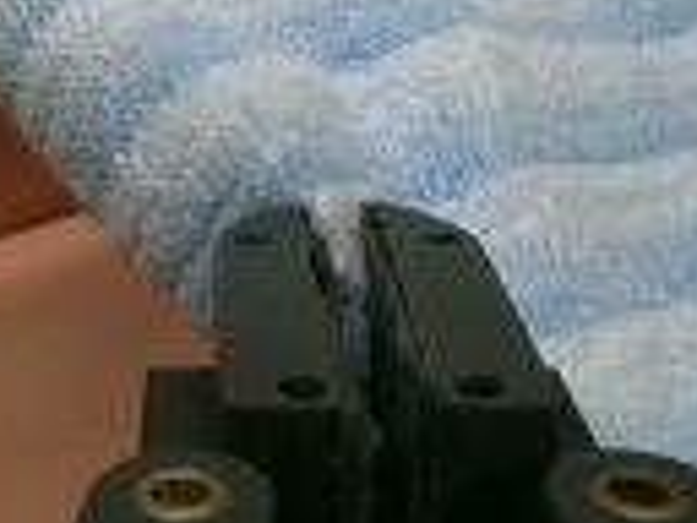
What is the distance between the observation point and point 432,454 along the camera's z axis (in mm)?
78

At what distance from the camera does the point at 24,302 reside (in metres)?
0.346

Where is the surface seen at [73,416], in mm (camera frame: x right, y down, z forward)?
(-76, 43, 319)

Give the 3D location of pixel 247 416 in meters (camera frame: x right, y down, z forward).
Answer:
(-0.007, 0.010, 0.076)

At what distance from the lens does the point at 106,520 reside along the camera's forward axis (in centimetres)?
6.6

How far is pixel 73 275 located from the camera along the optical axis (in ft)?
1.161

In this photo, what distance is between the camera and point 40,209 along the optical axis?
36.2cm

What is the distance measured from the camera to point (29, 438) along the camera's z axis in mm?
313

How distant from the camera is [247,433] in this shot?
0.251 feet

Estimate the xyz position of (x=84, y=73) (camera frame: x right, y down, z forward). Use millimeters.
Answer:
(-28, -20, 123)

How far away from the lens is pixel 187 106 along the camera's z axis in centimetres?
12.0

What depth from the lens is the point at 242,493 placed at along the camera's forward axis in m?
0.069

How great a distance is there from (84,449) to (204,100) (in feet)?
0.694
